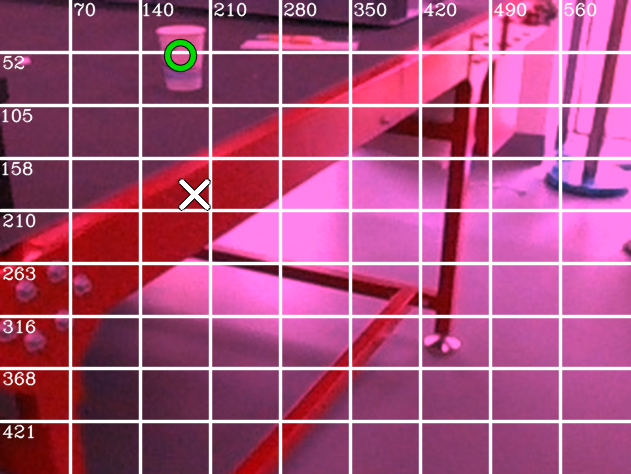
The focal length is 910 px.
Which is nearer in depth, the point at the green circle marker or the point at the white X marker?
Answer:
point at the white X marker
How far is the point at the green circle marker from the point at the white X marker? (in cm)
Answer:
41.0
